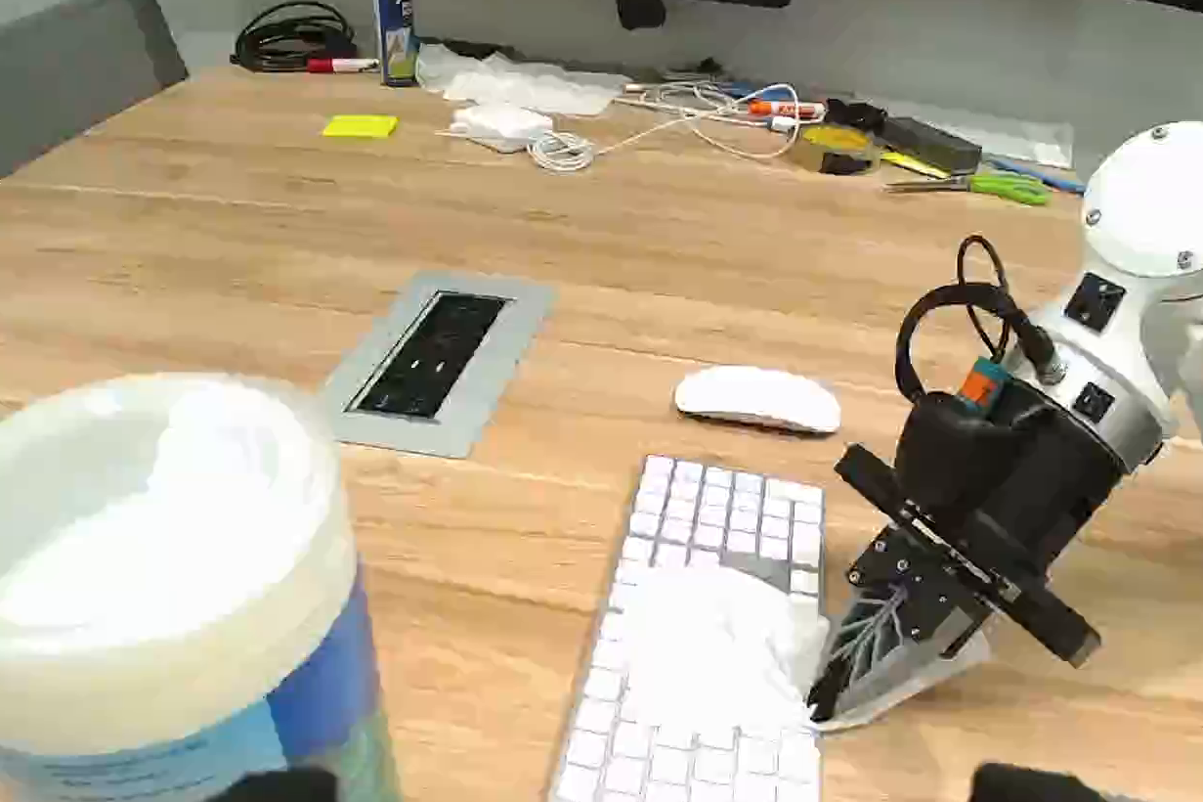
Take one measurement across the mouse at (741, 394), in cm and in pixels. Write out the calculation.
Actual span ≈ 11.1 cm
Edge pixels: (678, 384), (839, 410)
Span in pixels = √((839 − 678)² + (410 − 384)²) = 163 px
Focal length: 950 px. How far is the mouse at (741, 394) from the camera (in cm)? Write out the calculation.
Distance from the camera = focal length × actual span / span in pixels = 950 × 11.1 / 163 = 64.7 cm
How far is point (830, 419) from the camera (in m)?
0.63
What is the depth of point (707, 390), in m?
0.64
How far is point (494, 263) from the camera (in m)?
0.80
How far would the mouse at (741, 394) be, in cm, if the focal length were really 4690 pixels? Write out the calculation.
Distance from the camera = focal length × actual span / span in pixels = 4690 × 11.1 / 163 = 319.4 cm
